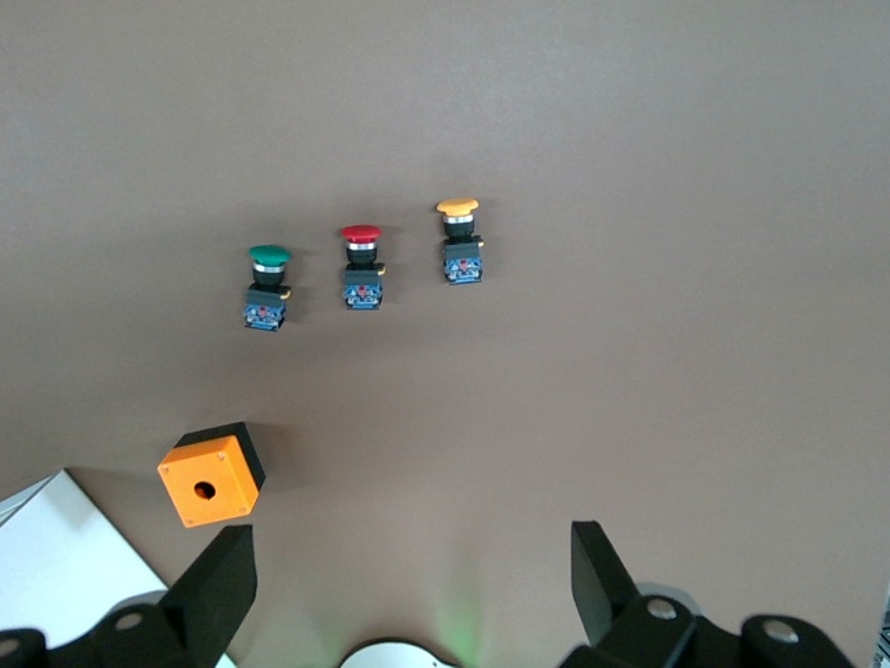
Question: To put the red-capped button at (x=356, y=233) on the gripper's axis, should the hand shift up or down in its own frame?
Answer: Up

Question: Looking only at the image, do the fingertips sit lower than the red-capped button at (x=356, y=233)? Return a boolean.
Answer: True

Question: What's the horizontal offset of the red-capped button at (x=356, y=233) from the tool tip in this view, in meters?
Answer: Left by 0.071 m

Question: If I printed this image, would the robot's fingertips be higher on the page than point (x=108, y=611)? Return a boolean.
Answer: True

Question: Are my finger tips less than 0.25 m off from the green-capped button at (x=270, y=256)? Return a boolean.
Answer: False

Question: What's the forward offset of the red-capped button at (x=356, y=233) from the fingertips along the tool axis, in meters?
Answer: ~0.355 m

